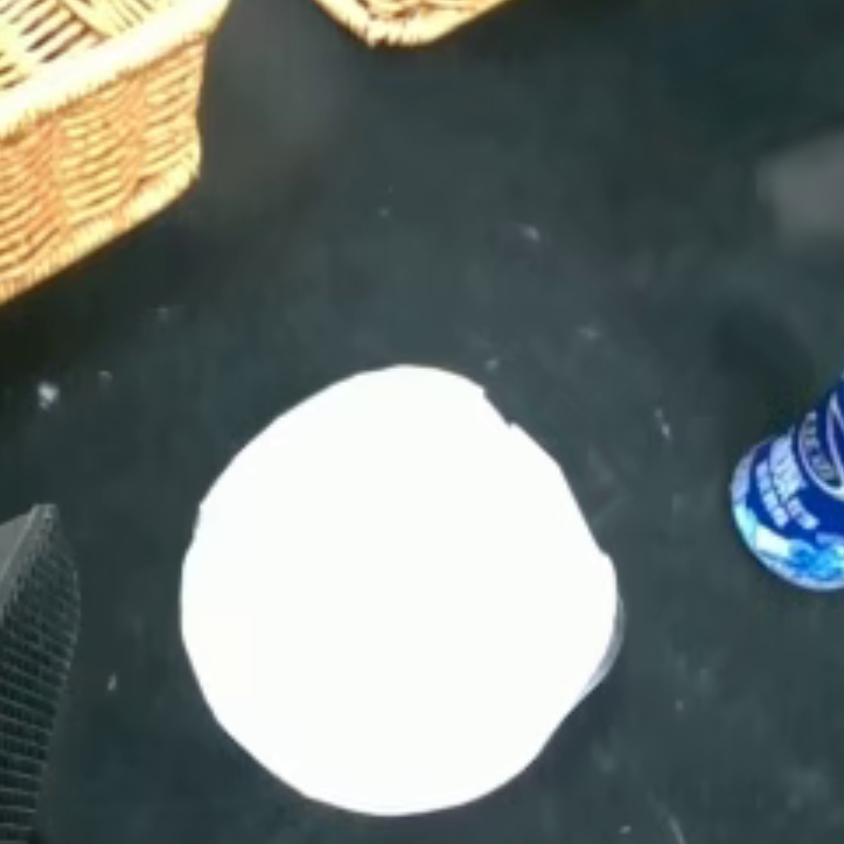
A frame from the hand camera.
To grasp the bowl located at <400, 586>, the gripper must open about 10 cm.
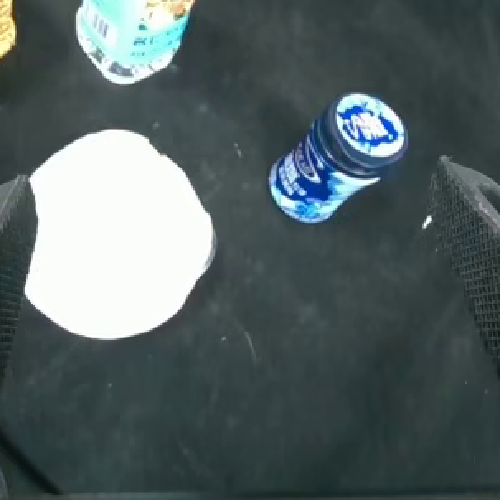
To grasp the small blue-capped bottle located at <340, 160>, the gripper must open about 4 cm.
